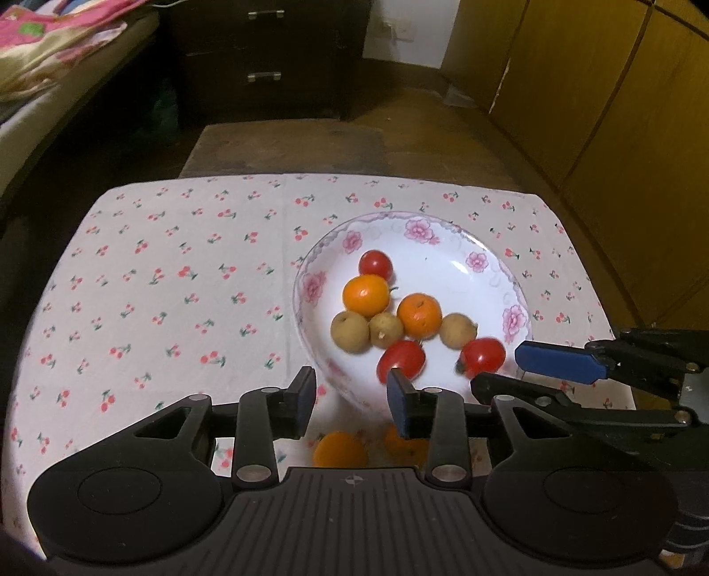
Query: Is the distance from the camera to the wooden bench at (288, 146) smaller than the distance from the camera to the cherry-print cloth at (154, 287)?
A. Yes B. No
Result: B.
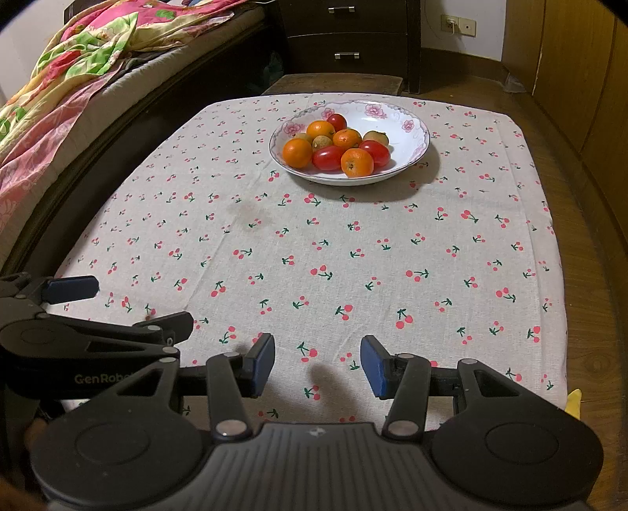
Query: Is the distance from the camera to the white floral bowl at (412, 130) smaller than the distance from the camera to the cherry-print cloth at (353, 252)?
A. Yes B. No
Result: B.
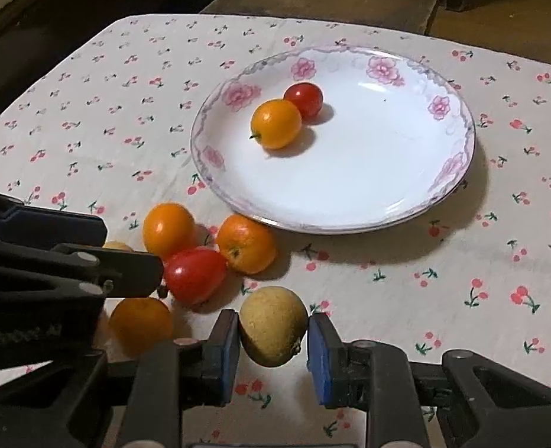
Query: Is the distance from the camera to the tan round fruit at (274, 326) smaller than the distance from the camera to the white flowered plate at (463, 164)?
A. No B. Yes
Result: B.
